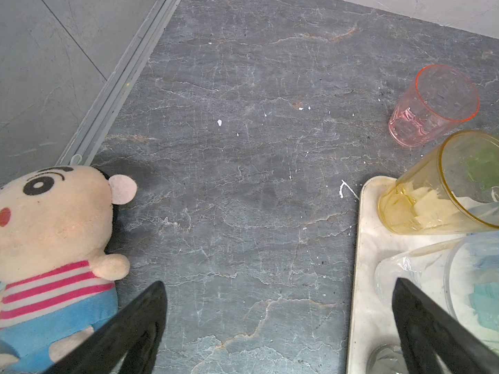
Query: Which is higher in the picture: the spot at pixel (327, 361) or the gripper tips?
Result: In the picture, the gripper tips appear higher than the spot at pixel (327, 361).
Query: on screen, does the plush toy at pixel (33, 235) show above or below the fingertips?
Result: The plush toy at pixel (33, 235) appears above the fingertips in the photo.
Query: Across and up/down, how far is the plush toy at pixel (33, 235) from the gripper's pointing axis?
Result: The gripper should go 21.3 cm left and 5.2 cm down.
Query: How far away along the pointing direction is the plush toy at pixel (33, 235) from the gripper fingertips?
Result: That'd be 9.0 cm.
